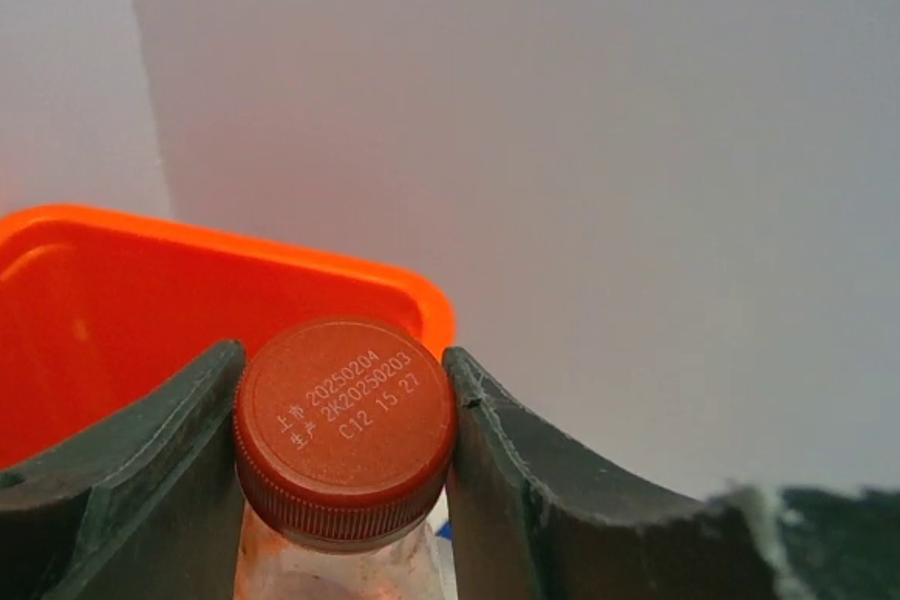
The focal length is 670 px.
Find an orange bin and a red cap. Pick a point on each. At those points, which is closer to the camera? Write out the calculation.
Orange bin: at (85, 296), depth ~ 46.6 cm
Red cap: at (345, 413), depth ~ 11.0 cm
Compare the depths: 11.0 < 46.6
Closer: red cap
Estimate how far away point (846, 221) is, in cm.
45.3
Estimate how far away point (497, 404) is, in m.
0.104
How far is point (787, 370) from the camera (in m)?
0.542
